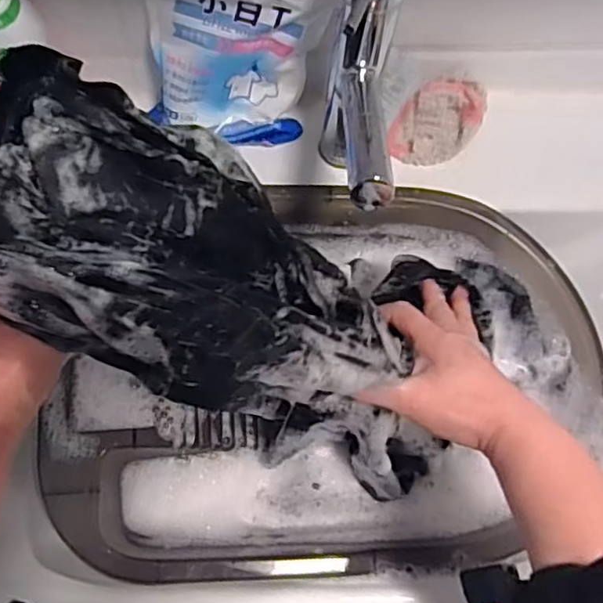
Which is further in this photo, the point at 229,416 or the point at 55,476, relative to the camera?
the point at 229,416

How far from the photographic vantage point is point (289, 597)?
452 millimetres

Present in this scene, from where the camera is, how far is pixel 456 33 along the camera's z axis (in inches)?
25.83

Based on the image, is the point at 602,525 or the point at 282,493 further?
the point at 282,493

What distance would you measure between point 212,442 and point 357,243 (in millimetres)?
239

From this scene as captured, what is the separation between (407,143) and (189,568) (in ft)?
1.371

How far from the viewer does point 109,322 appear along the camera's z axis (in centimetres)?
23.8

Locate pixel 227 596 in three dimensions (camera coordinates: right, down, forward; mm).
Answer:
(-55, 214, 454)

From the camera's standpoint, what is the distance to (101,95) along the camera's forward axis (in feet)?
0.803

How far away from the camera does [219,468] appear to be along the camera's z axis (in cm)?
51.7

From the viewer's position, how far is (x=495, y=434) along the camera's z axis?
1.256ft

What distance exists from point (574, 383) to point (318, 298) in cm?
30.7

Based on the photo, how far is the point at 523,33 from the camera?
0.635 m

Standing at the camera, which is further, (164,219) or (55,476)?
(55,476)

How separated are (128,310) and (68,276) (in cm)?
2.7

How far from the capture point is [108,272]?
24.3 cm

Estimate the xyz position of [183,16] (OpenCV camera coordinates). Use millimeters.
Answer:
(-101, -244, 516)

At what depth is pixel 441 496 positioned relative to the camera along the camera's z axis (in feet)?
1.766

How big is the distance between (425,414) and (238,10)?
35.7 centimetres

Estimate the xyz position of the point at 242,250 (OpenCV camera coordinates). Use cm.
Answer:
(-3.2, -2.7, 32.5)

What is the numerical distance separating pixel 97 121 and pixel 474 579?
0.325 metres

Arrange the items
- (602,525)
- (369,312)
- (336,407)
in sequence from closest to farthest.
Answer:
(602,525)
(369,312)
(336,407)

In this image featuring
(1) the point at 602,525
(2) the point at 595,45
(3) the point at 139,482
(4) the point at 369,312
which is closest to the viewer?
(1) the point at 602,525
